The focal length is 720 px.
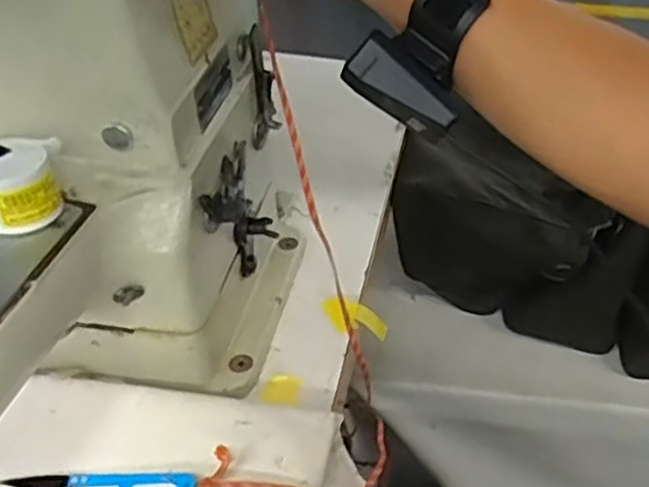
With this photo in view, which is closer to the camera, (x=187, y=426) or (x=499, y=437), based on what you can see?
(x=187, y=426)

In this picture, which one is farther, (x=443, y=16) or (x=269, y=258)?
(x=269, y=258)

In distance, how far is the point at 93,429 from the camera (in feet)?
1.439

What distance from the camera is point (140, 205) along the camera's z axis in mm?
391

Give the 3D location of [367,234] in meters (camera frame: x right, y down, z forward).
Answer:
(0.037, -0.007, 0.605)

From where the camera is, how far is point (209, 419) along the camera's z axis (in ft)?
1.433

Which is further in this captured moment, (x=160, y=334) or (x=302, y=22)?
(x=302, y=22)

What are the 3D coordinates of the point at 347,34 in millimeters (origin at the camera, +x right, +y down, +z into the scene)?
(27, -222, 775)

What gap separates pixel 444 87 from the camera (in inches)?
16.69

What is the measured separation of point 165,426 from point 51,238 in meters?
0.135

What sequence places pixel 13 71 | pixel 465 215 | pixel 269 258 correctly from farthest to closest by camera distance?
1. pixel 465 215
2. pixel 269 258
3. pixel 13 71

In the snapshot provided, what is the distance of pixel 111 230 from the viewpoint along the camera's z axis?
1.266 ft

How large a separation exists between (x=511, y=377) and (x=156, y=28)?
0.518 m

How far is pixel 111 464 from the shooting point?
0.421 m

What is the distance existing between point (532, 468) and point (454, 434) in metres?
0.106

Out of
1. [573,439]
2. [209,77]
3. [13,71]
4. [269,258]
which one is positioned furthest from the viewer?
[573,439]

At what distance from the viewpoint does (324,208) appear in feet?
2.069

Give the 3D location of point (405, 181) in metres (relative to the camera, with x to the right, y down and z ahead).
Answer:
(0.077, -0.058, 0.673)

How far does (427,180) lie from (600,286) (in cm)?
20.5

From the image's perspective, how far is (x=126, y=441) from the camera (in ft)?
1.412

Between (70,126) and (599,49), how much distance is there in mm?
281

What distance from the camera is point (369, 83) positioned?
41.9cm

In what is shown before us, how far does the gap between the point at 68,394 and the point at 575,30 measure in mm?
365
